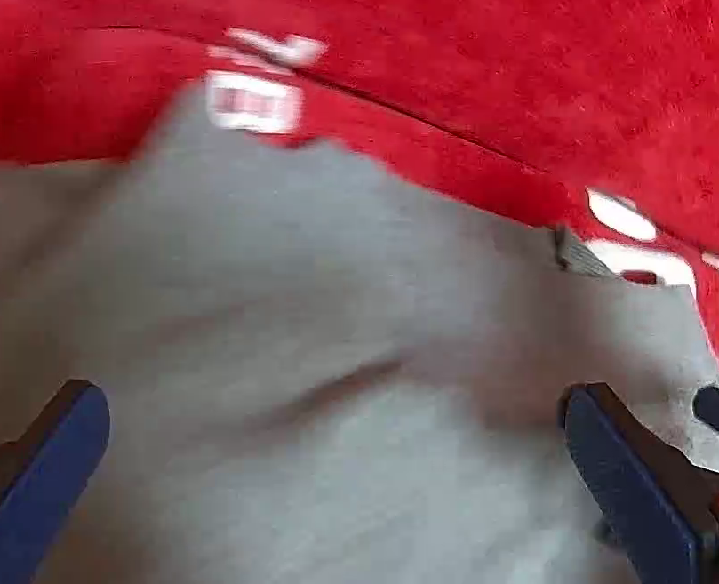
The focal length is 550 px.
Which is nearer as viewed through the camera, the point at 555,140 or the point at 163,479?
the point at 163,479

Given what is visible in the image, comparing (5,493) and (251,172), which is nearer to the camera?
(5,493)

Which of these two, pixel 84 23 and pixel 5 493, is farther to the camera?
pixel 84 23

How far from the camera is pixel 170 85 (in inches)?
7.69

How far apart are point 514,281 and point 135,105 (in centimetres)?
16.7

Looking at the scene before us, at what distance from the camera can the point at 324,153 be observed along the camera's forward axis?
19.2cm

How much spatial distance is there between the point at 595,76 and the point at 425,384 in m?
0.17

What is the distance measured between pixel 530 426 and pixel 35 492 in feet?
0.52

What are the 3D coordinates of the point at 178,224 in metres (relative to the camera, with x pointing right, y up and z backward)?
(-0.055, 0.020, -0.160)

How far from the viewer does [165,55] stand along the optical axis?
198 millimetres

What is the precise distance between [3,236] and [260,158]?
0.09 m

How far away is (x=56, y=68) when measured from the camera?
182 mm

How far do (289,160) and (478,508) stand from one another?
5.27 inches

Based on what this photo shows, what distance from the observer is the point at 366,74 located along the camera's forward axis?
0.24 m

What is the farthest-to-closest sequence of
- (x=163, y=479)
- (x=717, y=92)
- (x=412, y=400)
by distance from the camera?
(x=717, y=92)
(x=412, y=400)
(x=163, y=479)

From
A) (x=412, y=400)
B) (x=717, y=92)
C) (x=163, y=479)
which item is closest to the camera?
(x=163, y=479)

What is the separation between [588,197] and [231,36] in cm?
21.6

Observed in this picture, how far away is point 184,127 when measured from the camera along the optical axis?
0.18m

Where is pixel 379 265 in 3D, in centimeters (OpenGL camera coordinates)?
(0.7, 0.9, -18.4)

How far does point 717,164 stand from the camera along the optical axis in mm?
284

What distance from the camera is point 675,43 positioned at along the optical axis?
0.21 meters

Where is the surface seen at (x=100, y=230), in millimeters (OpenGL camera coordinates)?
(-79, 17, -153)

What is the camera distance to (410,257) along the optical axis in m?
0.19
